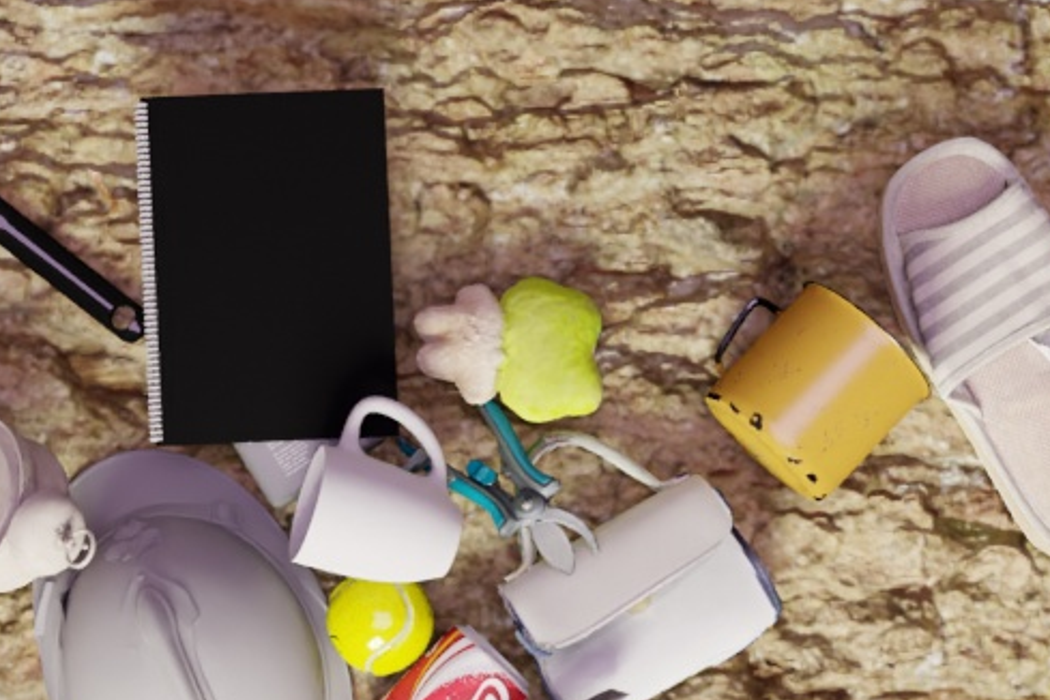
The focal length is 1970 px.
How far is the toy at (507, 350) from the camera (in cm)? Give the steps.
Edges: (413, 327), (602, 327)
True size ≈ 11.6 cm
Size in the image = 602 - 413 = 189 px
Distance = focal length · true size / size in the image = 1970 · 11.6 / 189 = 120.9 cm
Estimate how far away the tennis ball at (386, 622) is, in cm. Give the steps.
Edges: (326, 628), (434, 628)
True size ≈ 6.6 cm
Size in the image = 434 - 326 = 108 px
Distance = focal length · true size / size in the image = 1970 · 6.6 / 108 = 120.4 cm
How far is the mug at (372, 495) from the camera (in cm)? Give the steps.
Edges: (375, 395), (375, 582)
True size ≈ 11.0 cm
Size in the image = 582 - 395 = 187 px
Distance = focal length · true size / size in the image = 1970 · 11.0 / 187 = 115.9 cm
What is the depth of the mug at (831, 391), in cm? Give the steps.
Edges: (739, 310), (875, 447)
True size ≈ 11.7 cm
Size in the image = √((875 - 739)² + (447 - 310)²) = 193 px
Distance = focal length · true size / size in the image = 1970 · 11.7 / 193 = 119.4 cm
